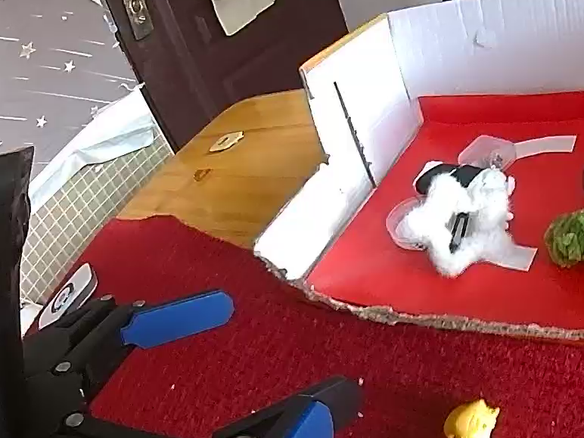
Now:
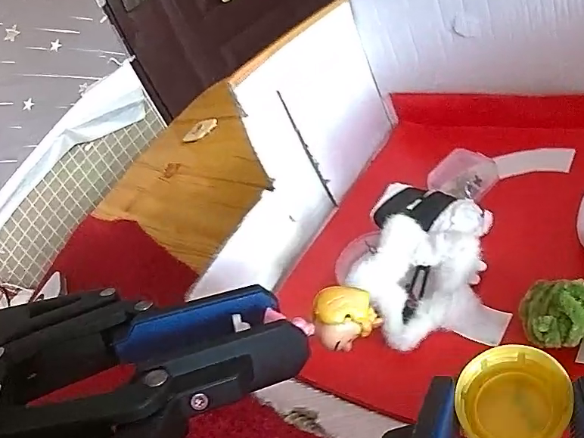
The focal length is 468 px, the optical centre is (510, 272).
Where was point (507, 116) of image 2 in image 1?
[518, 113]
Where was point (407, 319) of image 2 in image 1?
[453, 251]
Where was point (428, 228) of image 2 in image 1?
[466, 185]
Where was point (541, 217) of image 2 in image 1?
[553, 183]
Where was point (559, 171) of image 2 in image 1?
[564, 151]
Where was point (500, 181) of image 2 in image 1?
[517, 160]
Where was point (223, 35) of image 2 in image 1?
[225, 69]
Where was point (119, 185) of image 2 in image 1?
[139, 196]
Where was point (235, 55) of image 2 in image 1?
[238, 84]
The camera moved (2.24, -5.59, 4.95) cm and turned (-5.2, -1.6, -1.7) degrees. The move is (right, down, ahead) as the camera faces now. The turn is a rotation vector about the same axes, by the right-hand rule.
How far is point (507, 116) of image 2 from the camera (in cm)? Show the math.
In image 1: (518, 113)
Lens distortion: too large to triangulate
Depth by eye ≈ 29.1 cm
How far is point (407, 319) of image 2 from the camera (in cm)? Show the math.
In image 1: (453, 251)
Lens distortion: small
Corrected for the turn = (453, 251) rotated by (5.2, 1.6, 1.7) degrees = (467, 207)
Parallax in y = 207 − 319 = -112 px
Pixels from centre = 207 − 272 = -65 px
Depth = (focal length × move down − pixels from centre × move ahead) / parallax = (468 × (-5.59) − (-65) × 4.95) / (-112) = (-2616.12 − (-321.75)) / (-112) = -2294.37 / (-112) = 20.5 cm
